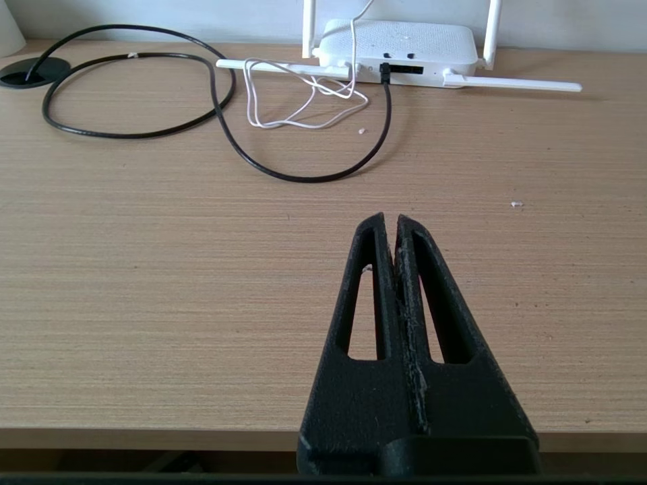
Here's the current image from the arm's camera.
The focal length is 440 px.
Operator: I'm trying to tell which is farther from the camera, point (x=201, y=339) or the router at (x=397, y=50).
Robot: router at (x=397, y=50)
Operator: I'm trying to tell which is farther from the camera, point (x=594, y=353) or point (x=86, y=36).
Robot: point (x=86, y=36)
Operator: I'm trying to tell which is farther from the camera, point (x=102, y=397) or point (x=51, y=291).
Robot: point (x=51, y=291)
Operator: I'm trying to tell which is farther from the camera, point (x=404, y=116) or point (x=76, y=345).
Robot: point (x=404, y=116)
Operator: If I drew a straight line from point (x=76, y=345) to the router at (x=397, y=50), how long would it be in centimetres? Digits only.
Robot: 48.5
